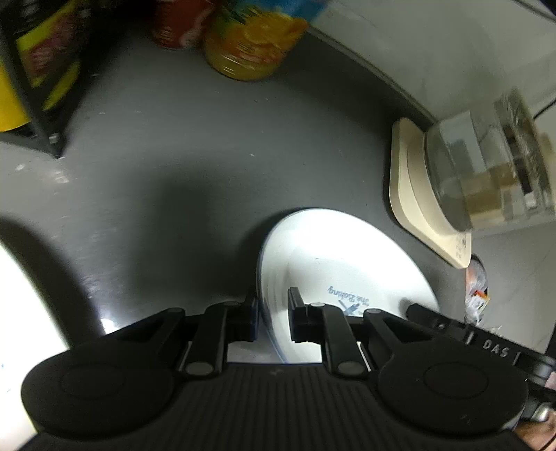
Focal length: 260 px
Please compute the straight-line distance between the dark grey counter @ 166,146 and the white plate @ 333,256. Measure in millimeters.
156 mm
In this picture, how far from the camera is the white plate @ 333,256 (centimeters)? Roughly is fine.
Somewhere near 20 cm.
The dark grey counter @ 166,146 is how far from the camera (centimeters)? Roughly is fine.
That's 18 cm.
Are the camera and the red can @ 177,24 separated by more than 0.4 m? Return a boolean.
false
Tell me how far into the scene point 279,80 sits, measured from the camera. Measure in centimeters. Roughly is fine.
The depth is 24 cm.
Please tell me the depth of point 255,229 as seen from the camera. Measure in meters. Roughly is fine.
Depth: 0.20 m.
